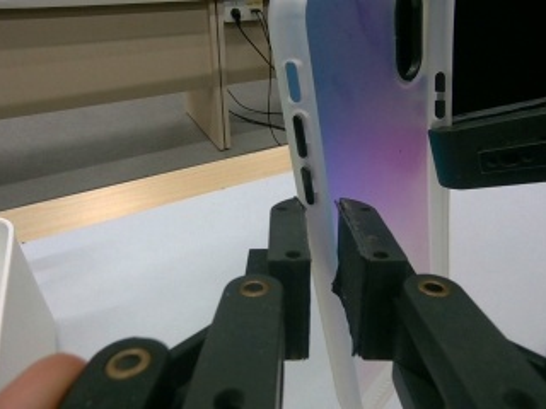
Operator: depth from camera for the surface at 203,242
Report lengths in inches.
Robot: 14 inches
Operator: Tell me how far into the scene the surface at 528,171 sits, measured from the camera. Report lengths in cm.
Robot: 12 centimetres
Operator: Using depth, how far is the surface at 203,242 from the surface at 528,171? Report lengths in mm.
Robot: 285 millimetres
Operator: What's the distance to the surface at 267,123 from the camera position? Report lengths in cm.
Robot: 207 centimetres
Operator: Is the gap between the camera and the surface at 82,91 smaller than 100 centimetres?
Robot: No
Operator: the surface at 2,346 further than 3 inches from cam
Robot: Yes
